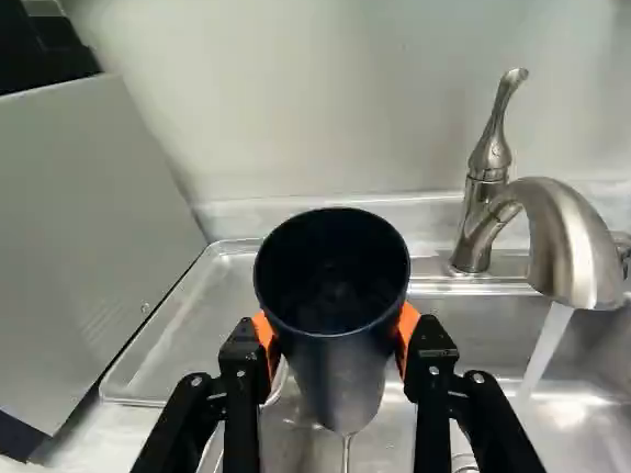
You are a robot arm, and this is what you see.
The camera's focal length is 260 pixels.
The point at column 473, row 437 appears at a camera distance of 9.9 cm.
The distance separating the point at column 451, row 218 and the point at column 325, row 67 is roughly 31.1 cm.
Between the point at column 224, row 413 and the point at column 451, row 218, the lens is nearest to the point at column 224, row 413.
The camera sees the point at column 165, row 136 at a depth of 50.6 cm.
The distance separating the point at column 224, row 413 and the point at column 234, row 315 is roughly 32.9 cm.
